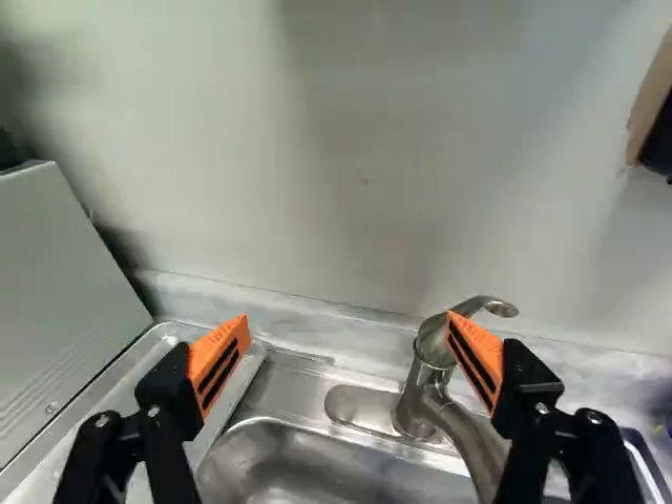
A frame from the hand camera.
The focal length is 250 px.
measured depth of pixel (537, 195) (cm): 25.6
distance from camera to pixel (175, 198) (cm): 37.3
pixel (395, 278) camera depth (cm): 36.0
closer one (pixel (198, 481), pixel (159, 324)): pixel (198, 481)
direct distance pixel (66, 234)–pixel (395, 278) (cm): 44.6
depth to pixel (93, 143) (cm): 35.0
